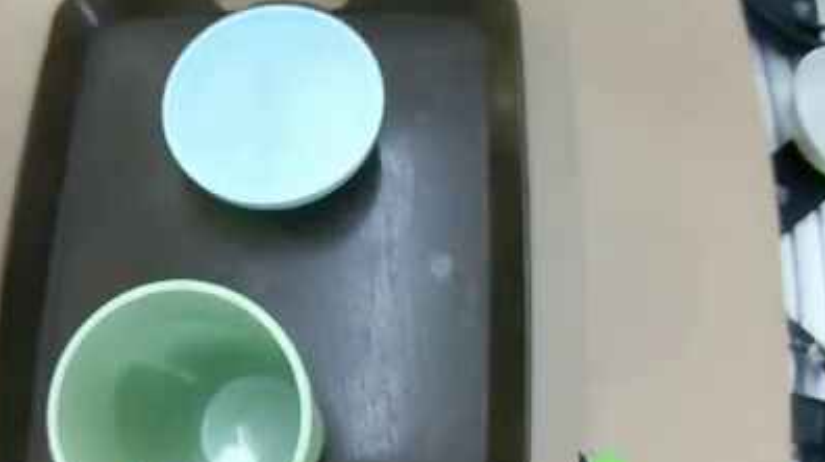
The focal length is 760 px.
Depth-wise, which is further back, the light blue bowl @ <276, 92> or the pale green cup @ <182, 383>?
light blue bowl

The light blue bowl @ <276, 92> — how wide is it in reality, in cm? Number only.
11.3

